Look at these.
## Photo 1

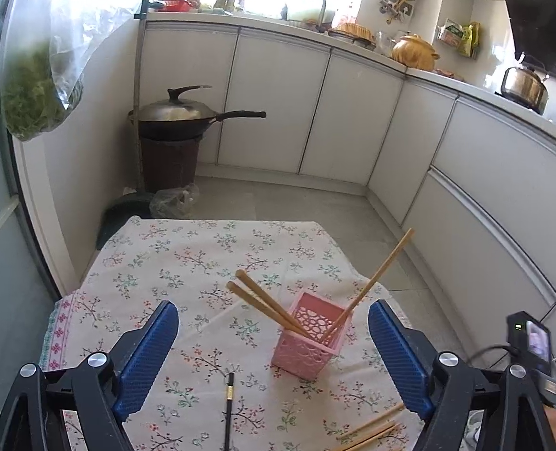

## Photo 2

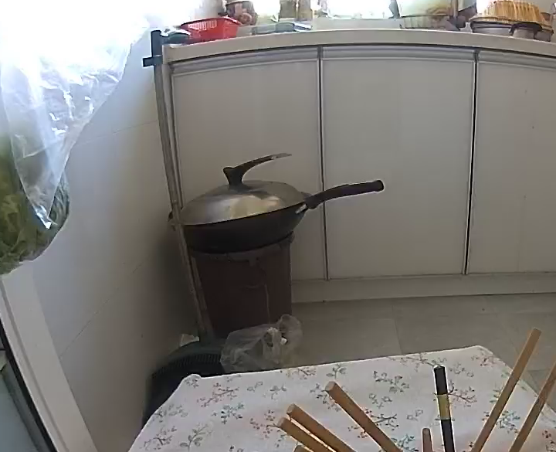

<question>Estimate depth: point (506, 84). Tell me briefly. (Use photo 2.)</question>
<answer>Depth: 112.9 cm.</answer>
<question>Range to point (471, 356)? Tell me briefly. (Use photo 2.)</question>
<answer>Approximately 60.3 cm.</answer>
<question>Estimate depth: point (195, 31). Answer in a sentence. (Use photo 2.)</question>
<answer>That's 126.9 cm.</answer>
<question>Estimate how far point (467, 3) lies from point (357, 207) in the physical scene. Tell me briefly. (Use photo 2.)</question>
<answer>Roughly 90.6 cm in a straight line.</answer>
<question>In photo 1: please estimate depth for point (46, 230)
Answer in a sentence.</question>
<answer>Point (46, 230) sits about 31.8 cm away.</answer>
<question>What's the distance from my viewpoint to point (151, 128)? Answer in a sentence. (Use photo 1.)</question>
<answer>Point (151, 128) sits about 80.1 cm away.</answer>
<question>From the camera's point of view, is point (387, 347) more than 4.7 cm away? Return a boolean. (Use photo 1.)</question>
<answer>True</answer>
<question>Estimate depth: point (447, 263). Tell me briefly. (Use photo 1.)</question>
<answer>Estimated at 84.7 cm.</answer>
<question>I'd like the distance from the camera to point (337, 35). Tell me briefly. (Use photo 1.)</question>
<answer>Roughly 113.5 cm from the viewpoint.</answer>
